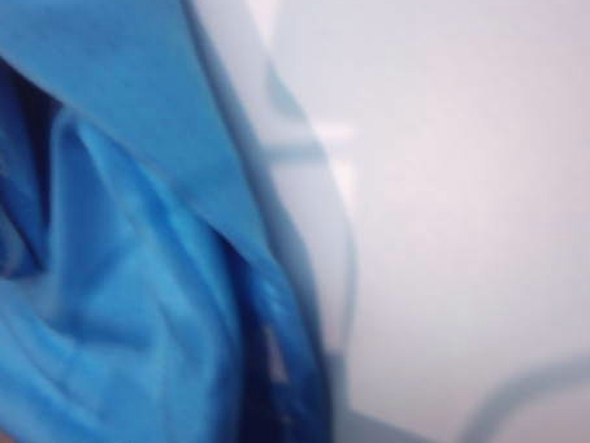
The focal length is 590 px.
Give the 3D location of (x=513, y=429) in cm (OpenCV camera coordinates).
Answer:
(3.7, 3.5, 9.8)

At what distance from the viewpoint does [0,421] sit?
191 mm

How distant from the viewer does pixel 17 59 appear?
0.364 ft

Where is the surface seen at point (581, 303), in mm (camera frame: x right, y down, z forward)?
(44, 13, 88)

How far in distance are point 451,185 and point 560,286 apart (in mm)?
24

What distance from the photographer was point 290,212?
124mm

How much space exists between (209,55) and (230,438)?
81mm

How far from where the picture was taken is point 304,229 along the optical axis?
0.399 feet

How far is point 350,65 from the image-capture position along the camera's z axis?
0.11 m

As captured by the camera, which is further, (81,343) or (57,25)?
(81,343)

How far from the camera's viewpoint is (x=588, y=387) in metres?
0.09

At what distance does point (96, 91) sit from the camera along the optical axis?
113 mm

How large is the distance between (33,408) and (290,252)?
0.364ft

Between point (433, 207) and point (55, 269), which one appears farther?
point (55, 269)

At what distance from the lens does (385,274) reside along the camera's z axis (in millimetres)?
111

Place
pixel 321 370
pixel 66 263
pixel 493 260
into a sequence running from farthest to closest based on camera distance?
pixel 66 263, pixel 321 370, pixel 493 260

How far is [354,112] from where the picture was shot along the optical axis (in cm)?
11.1

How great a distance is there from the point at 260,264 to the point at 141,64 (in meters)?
0.05

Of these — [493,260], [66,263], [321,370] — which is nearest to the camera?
[493,260]

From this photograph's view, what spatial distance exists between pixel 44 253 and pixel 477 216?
131 mm

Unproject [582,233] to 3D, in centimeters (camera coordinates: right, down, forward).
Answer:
(4.3, 0.2, 8.7)

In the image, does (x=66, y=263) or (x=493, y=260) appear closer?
(x=493, y=260)

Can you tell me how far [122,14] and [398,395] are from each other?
93mm
